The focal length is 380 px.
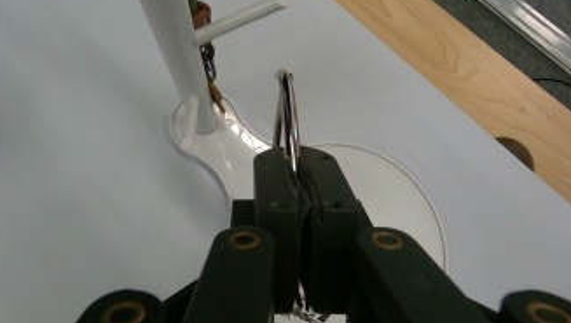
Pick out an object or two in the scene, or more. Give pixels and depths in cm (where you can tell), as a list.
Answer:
- thin metal ring (287,114)
- round lobe (404,201): 30.7 cm

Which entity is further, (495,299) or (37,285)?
(495,299)

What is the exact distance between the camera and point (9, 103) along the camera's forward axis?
31.2 centimetres

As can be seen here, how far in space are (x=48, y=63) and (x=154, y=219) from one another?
0.570 feet

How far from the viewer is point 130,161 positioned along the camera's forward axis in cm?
30.9

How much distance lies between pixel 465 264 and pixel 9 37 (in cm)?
44.0

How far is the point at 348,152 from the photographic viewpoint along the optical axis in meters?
0.313

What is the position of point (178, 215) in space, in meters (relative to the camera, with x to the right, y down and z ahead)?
(-0.086, 0.044, 0.301)

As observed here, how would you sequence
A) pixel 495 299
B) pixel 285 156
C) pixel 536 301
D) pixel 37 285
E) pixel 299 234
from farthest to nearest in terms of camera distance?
pixel 495 299 > pixel 37 285 > pixel 285 156 > pixel 299 234 > pixel 536 301

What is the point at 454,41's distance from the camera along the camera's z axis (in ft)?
1.259

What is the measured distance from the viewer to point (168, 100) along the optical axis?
32.4 cm

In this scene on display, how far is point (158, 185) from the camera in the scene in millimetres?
306

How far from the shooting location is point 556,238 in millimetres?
321

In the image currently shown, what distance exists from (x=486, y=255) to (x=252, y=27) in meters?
0.278

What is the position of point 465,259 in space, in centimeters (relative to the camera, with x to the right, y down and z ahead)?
(14.2, 7.8, 31.1)

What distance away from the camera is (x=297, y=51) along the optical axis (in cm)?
34.6

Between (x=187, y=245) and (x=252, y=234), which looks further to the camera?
(x=187, y=245)

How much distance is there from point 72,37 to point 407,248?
1.190 ft
